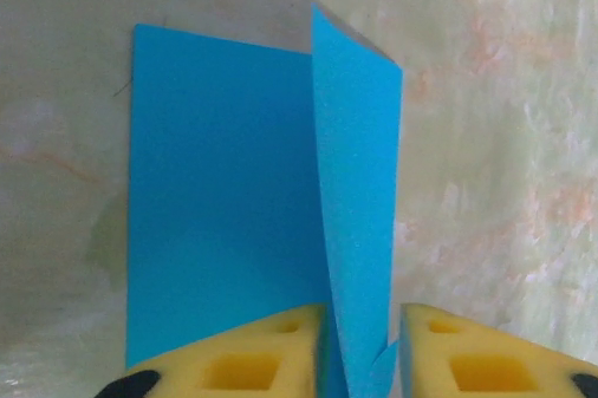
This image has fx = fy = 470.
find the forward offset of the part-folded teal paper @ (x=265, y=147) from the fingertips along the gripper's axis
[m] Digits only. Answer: 0.043
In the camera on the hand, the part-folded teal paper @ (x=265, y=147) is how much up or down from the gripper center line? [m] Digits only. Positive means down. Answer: -0.012
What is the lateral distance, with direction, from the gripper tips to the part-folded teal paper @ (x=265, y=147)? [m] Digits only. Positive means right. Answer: -0.027
